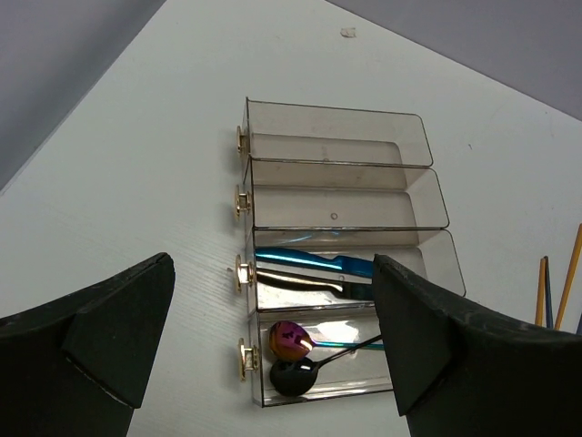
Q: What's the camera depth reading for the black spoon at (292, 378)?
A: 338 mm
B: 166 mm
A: A
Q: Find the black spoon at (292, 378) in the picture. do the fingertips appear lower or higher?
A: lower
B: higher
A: B
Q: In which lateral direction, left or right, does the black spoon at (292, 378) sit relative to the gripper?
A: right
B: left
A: A
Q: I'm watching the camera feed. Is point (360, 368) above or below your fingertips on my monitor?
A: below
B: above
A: A
